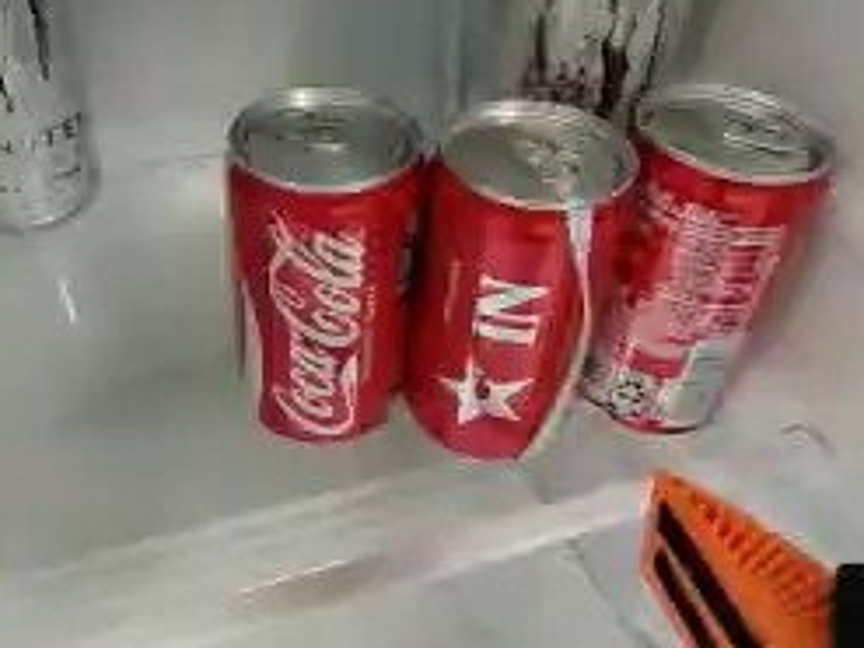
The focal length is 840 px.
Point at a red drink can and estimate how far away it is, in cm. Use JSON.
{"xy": [739, 159], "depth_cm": 22.7}
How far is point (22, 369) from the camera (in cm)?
47.1
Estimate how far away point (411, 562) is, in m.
0.251
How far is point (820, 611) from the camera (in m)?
0.131
